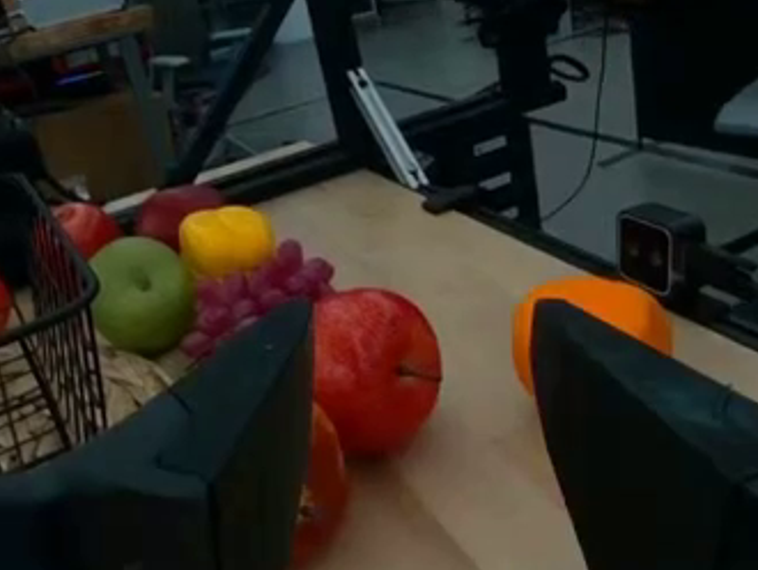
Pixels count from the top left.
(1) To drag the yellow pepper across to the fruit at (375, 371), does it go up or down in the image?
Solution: down
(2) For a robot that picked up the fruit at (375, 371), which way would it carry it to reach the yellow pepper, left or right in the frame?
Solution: left
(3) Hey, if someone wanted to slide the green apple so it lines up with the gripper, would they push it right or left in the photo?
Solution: right
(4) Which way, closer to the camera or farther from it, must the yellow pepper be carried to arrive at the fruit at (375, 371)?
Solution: closer
